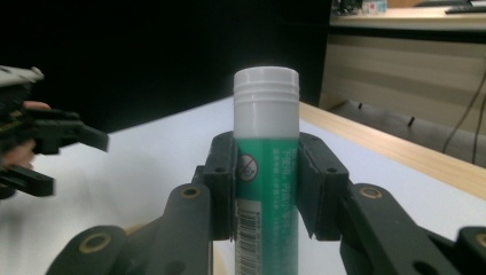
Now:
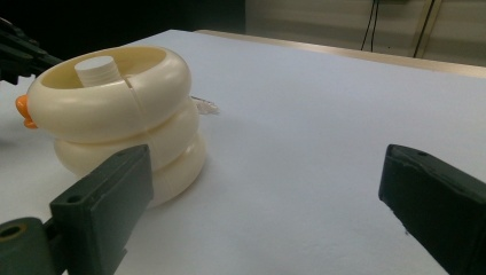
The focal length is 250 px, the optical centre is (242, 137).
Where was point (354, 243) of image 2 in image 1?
out of view
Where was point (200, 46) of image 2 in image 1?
hidden
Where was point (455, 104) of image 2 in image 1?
out of view
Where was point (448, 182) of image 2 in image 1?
on the gripper
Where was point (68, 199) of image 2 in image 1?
on the gripper
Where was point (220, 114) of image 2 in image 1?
hidden
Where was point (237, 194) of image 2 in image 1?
out of view
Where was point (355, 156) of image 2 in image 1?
out of view
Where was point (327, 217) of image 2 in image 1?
out of view
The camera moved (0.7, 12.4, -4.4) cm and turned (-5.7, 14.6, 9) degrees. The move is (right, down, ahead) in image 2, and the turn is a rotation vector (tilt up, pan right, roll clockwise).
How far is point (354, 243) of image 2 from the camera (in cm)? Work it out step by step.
In image 1: out of view, so can't triangulate
Depth ≈ 15.5 cm
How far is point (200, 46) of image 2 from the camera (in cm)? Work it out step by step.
In image 1: hidden, so can't triangulate
Depth ≈ 51.6 cm
